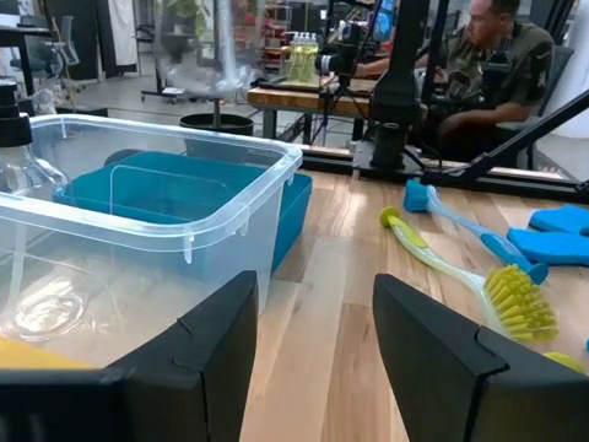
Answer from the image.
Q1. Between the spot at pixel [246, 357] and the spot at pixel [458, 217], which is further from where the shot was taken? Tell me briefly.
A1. The spot at pixel [458, 217] is more distant.

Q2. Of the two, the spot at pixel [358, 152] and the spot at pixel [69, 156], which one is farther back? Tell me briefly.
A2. The spot at pixel [358, 152] is more distant.

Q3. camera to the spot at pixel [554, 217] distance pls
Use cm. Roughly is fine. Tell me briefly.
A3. 59 centimeters, roughly.

